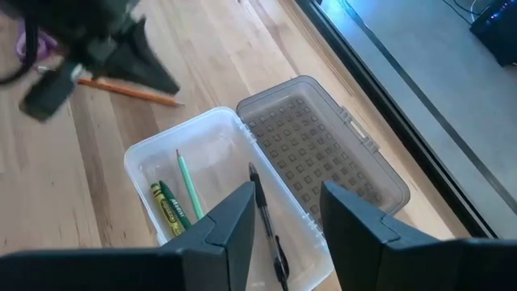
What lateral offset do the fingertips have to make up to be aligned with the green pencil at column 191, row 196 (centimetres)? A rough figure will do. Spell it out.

nine centimetres to the left

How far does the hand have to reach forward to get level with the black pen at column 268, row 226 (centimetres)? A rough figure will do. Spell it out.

fourteen centimetres

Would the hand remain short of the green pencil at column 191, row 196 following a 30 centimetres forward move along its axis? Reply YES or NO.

NO

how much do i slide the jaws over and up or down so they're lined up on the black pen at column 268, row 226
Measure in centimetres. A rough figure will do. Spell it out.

zero centimetres to the left, thirteen centimetres down

